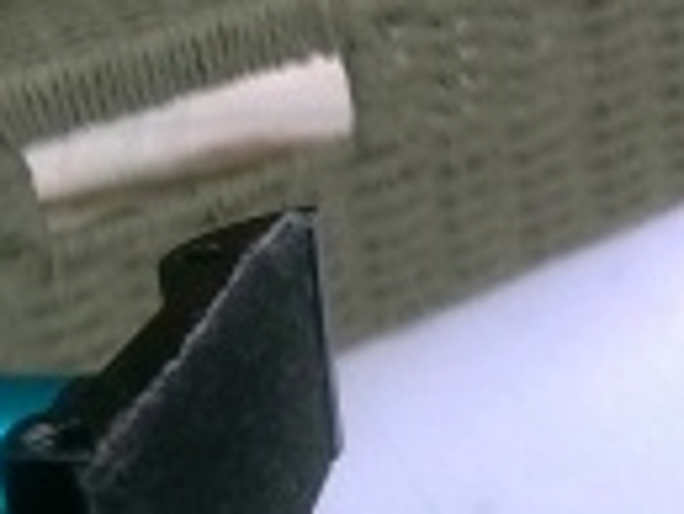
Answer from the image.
Determine the distance from the surface at (469, 119) to the surface at (570, 113). Answer: 3.5 cm
Tell me how far into the scene the surface at (198, 474) sits, measured from the camera. Answer: 8.2 cm
What's the depth to the surface at (469, 119)? Answer: 32.9 cm
In three-dimensional space, how far apart are the surface at (257, 124) and the surface at (251, 182)? Answer: 1.8 cm
Please compare the surface at (548, 235) and the surface at (453, 60) and say which is nearer to the camera. Answer: the surface at (453, 60)
Range to the surface at (257, 124)? Answer: 30.4 cm
Is the surface at (570, 113) less than 80 cm out from the lens? Return a boolean. Answer: true
